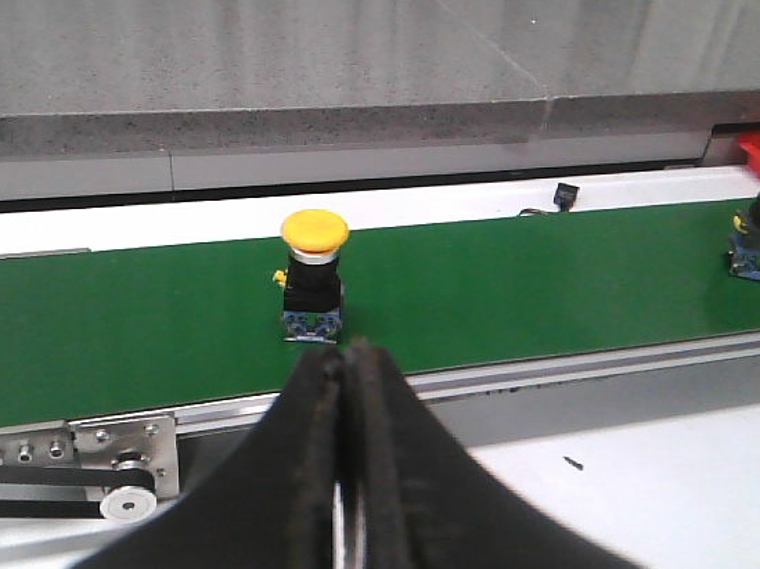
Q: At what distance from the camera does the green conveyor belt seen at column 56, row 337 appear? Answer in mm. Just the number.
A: 395
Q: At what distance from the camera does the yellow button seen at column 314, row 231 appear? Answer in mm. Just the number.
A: 375
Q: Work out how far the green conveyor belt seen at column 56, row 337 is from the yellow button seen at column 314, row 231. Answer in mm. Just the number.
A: 164
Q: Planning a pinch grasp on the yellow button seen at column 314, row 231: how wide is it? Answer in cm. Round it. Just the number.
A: 4
